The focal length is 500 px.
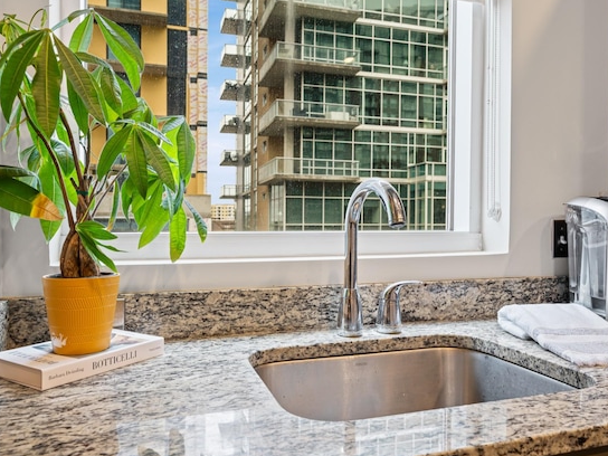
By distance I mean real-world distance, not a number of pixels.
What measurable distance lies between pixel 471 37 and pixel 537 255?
641 mm

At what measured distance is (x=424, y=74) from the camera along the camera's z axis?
146cm

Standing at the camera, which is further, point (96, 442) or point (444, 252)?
point (444, 252)

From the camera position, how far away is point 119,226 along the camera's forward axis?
3.88ft

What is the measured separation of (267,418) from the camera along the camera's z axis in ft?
2.08

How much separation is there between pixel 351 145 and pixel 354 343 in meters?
0.57

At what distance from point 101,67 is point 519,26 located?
110 centimetres

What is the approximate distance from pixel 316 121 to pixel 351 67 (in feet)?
0.59

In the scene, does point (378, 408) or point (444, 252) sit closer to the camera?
point (378, 408)

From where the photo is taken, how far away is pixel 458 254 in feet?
4.36

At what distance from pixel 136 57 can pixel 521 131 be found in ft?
3.28

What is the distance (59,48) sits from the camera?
0.66m

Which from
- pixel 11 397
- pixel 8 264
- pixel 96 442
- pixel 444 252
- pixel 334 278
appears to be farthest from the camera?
pixel 444 252

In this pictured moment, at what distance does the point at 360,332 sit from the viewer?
3.57 feet

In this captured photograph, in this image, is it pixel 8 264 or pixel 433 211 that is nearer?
pixel 8 264

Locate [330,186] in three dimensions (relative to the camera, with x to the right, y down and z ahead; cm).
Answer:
(7, -11, 135)

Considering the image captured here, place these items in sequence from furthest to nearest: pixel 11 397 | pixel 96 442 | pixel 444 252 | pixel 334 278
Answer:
pixel 444 252 → pixel 334 278 → pixel 11 397 → pixel 96 442

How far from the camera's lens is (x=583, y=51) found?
1.40 metres

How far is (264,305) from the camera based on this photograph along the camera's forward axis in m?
1.11

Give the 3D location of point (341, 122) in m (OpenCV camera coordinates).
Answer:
(0.10, -0.29, 1.36)

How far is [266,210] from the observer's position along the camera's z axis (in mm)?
1293

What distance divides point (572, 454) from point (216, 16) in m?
1.17

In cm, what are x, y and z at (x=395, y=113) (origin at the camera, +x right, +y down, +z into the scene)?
(26, -32, 142)
